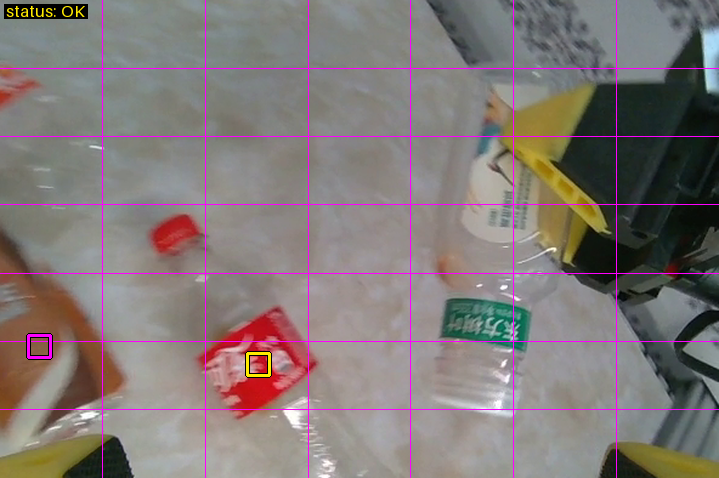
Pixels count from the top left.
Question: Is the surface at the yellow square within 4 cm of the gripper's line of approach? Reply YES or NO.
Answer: NO

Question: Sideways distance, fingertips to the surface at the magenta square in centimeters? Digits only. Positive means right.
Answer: -15.2

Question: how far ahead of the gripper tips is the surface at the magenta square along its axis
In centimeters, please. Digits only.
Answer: 11.8

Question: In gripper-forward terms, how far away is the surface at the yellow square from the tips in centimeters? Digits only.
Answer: 15.7

